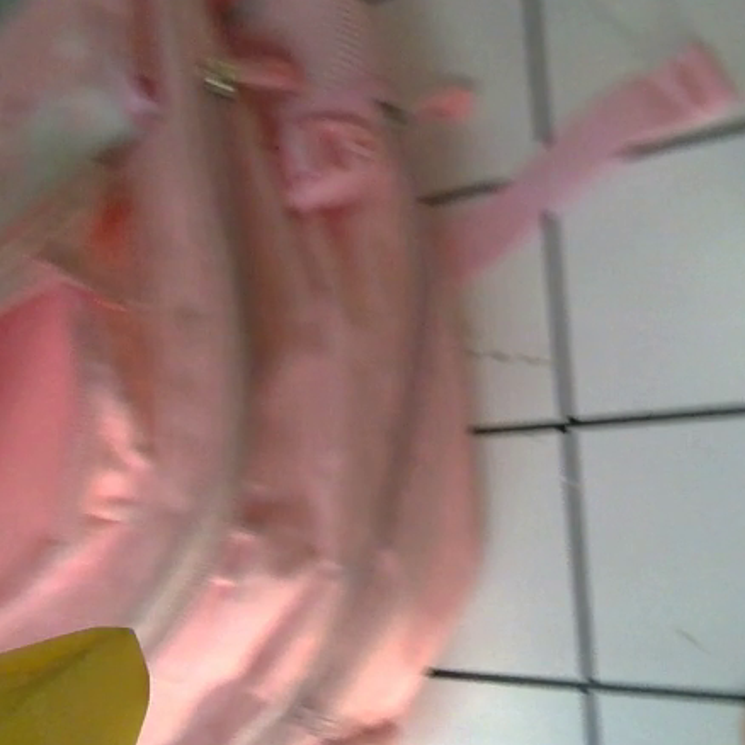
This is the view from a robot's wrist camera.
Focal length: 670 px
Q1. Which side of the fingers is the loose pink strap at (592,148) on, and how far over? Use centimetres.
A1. right by 5.0 cm

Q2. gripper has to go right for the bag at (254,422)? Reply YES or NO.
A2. NO

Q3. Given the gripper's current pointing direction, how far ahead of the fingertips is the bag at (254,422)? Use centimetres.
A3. 12.1 cm

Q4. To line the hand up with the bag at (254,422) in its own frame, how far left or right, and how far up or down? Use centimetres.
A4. left by 6.6 cm; down by 2.6 cm

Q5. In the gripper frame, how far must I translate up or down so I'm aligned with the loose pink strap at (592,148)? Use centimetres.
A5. up by 4.7 cm

